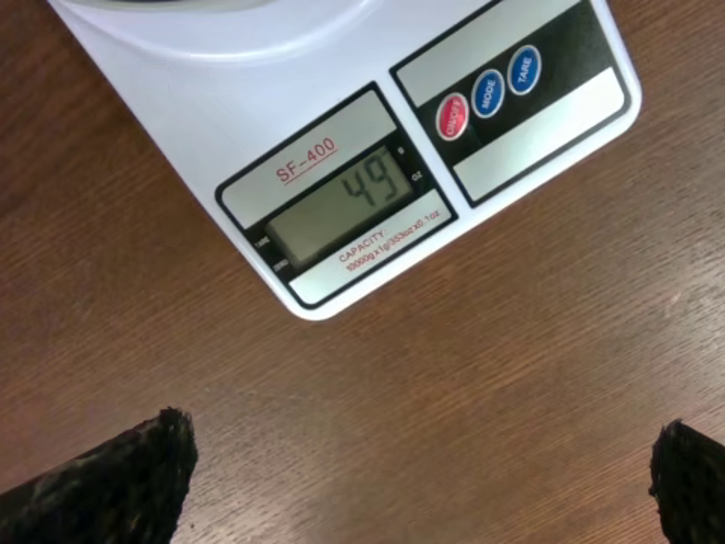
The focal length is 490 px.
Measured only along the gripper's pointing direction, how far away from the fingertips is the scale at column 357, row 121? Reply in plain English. The fingertips would draw even with the scale after a forward move of 10 cm.
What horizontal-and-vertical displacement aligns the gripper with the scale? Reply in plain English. In the plane at right angles to the fingers, the tool must move to align with the scale by 3 cm left and 5 cm up.
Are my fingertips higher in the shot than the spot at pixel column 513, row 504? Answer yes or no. Yes.
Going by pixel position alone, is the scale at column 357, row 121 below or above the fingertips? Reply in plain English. The scale at column 357, row 121 appears above the fingertips in the photo.
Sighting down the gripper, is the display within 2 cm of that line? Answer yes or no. No.
